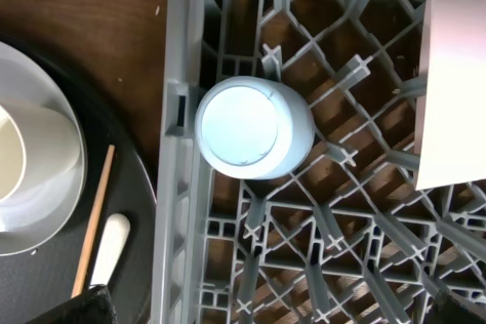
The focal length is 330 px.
Should a person facing the camera turn right to look at the dark round tray near [3, 288]? yes
Was the camera aimed too far left to have the wooden chopstick near [92, 227] centred? no
